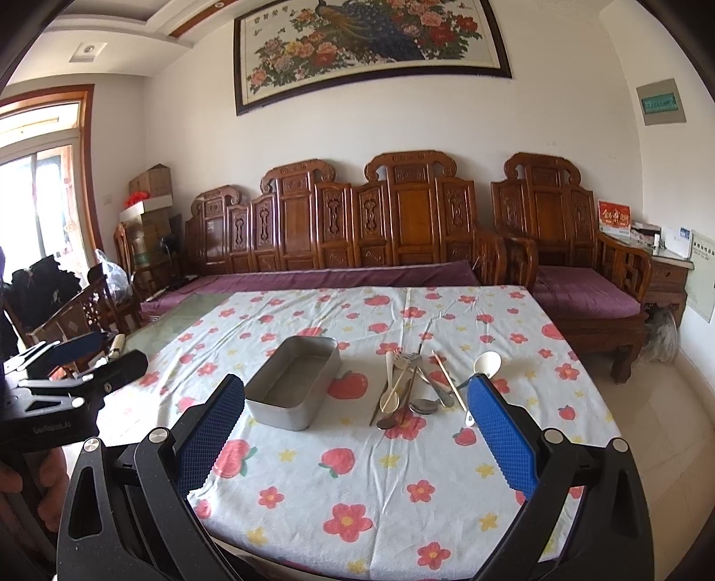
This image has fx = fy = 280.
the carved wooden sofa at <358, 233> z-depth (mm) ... 1538
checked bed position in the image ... not in the image
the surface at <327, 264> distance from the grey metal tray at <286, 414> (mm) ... 1299
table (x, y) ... <358, 492>
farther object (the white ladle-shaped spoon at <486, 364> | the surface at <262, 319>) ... surface at <262, 319>
